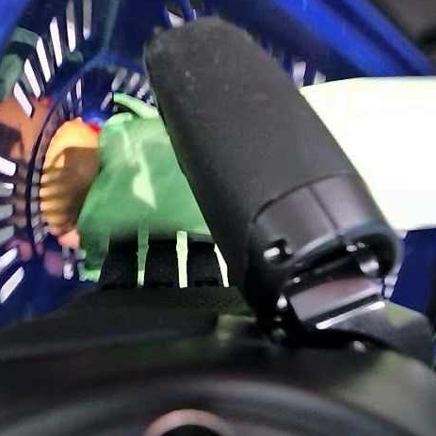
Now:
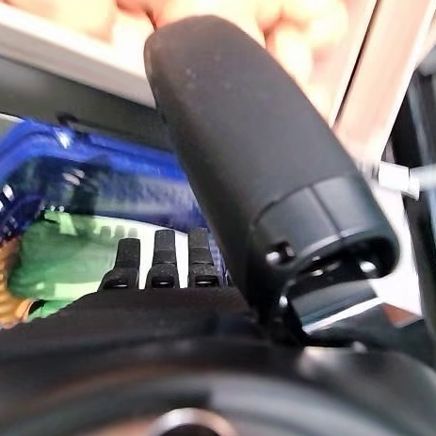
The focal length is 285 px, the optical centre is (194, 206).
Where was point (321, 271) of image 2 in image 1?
on the gripper
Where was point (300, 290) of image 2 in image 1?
on the gripper
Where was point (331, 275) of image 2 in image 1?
on the gripper
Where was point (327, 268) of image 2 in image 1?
on the gripper
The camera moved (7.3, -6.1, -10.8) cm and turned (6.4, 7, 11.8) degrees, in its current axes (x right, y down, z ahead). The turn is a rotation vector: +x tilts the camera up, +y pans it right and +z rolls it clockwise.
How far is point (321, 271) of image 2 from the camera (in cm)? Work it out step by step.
Same point in image 1: it moves with the camera, so can't triangulate
Depth ≈ 5.5 cm
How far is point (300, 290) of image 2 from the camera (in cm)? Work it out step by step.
Same point in image 1: it moves with the camera, so can't triangulate
Depth ≈ 5.4 cm
